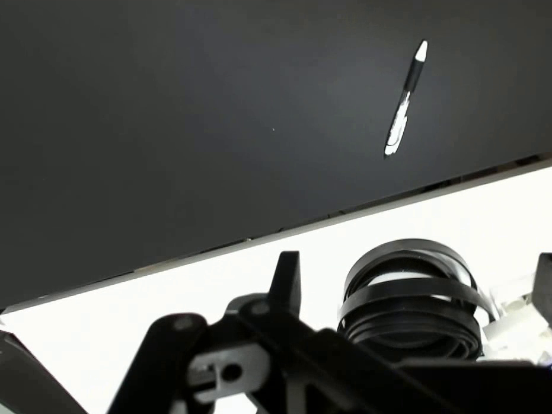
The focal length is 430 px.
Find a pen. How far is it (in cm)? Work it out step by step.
Position in the image: (405, 101)
Edges: (388, 156), (424, 39)
Size in the image = √((424 − 388)² + (156 − 39)²) = 122 px
Real size ≈ 13.6 cm
Distance from the camera = focal length × real size ÷ size in the image = 430 × 13.6 ÷ 122 = 47.9 cm
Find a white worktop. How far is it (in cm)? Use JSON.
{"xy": [124, 302], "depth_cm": 65.7}
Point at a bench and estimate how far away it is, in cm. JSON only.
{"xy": [165, 119], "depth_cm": 50.0}
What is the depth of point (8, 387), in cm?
102.4
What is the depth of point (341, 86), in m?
0.487
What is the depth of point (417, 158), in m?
0.535
